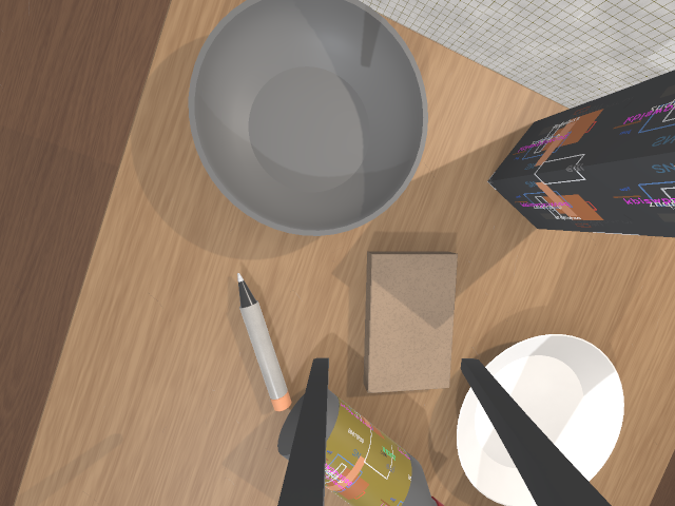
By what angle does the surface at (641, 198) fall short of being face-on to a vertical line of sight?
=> 90 deg.
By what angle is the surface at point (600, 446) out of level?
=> 33 deg.
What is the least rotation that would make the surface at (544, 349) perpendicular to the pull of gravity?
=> 32 deg.
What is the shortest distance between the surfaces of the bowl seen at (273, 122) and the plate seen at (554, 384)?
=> 19.1 centimeters.
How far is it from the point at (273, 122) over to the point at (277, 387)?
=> 23.9 centimeters.
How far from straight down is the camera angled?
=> 11 deg.
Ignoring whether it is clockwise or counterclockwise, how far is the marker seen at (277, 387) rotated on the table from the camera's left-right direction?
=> 74 deg.
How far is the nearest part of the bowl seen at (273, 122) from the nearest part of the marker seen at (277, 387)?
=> 6.0 centimeters.
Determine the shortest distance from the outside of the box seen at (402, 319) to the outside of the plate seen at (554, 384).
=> 1.7 centimeters.
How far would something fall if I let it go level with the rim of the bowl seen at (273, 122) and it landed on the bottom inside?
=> 4.4 centimeters.
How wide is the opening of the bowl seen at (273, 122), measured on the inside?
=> 17.2 centimeters.
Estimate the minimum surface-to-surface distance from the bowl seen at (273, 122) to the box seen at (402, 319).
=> 3.7 centimeters.
